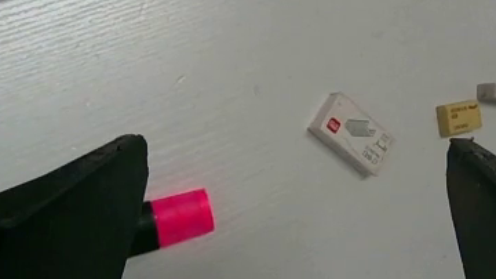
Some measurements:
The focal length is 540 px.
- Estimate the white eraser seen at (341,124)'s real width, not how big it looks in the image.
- 0.034 m
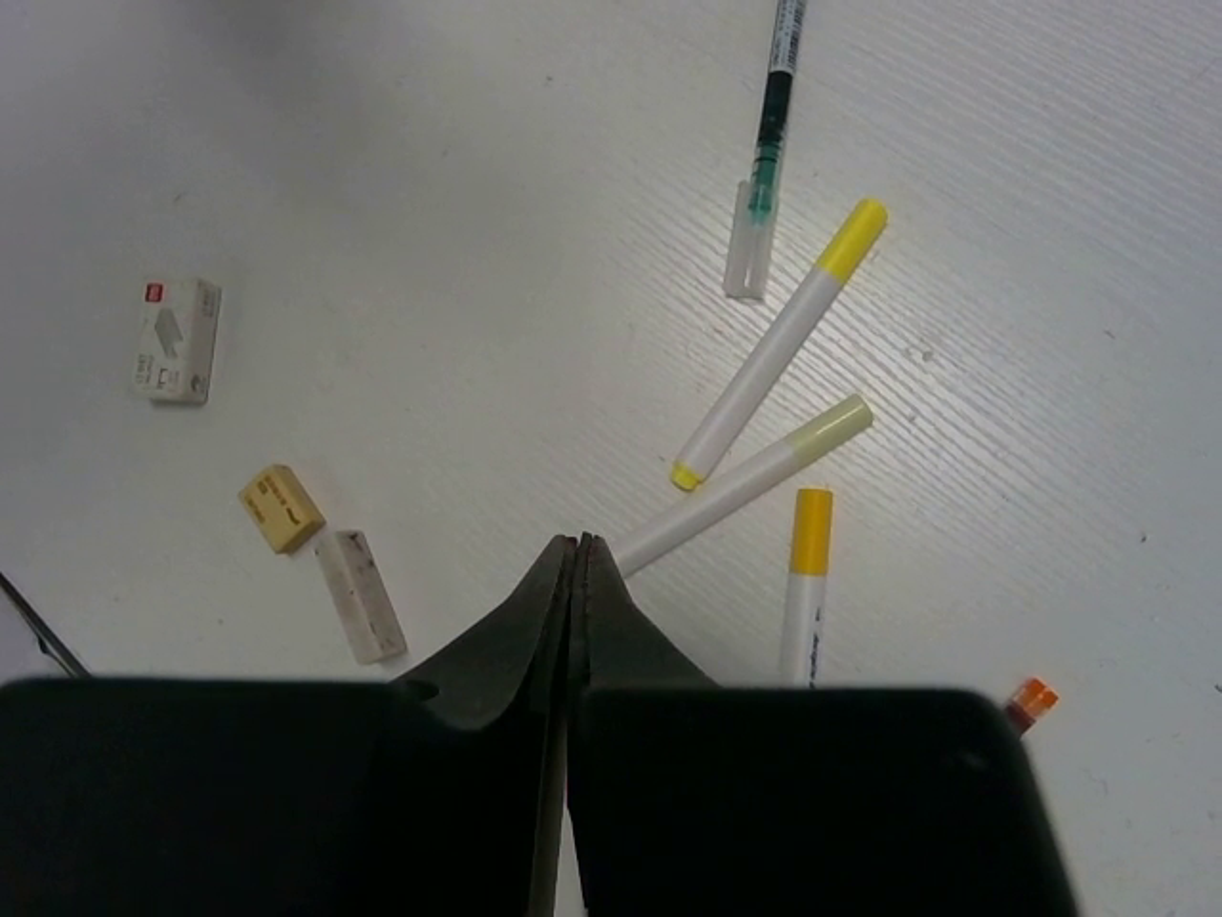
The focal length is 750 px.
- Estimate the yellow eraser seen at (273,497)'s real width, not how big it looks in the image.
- 0.023 m
